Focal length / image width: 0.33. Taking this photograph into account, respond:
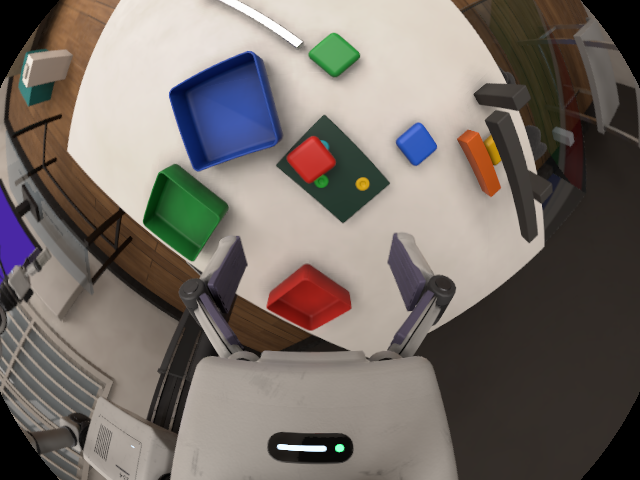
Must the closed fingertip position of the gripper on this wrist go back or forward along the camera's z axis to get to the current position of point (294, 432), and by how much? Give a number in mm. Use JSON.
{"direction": "back", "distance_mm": 102}

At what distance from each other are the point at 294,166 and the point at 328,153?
4.8 cm

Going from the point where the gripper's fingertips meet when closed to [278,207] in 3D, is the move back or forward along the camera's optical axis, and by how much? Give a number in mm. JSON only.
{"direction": "forward", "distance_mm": 201}

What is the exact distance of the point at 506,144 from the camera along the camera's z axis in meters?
0.151

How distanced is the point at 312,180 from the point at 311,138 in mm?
58

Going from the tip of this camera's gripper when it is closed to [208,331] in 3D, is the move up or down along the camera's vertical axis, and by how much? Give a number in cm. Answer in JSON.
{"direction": "down", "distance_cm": 3.4}

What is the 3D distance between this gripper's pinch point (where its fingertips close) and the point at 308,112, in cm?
21.4

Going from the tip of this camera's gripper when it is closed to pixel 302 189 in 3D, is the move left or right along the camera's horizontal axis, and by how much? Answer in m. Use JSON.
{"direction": "left", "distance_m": 0.025}

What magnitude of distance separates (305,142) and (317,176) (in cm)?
4.9

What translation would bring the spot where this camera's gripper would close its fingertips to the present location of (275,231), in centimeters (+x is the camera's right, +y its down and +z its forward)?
(-7.5, -2.0, 22.7)

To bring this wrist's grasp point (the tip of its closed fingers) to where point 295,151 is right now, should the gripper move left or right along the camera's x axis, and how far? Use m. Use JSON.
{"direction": "left", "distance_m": 0.030}

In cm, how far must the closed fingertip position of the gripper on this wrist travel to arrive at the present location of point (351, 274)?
30.0

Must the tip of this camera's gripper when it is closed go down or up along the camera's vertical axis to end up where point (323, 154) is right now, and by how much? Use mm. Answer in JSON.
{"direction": "up", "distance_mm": 116}

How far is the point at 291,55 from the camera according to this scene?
0.674ft

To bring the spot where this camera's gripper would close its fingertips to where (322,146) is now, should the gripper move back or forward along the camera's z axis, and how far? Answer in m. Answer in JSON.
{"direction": "forward", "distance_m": 0.121}

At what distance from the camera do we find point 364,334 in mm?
561

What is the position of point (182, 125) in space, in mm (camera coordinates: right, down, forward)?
(-188, -157, 220)

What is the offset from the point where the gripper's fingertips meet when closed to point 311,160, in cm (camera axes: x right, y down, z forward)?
(-0.9, -10.9, 12.9)

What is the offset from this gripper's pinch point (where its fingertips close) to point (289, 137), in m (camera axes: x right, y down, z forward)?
(-0.041, -0.150, 0.138)

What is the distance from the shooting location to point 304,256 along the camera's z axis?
0.395 meters
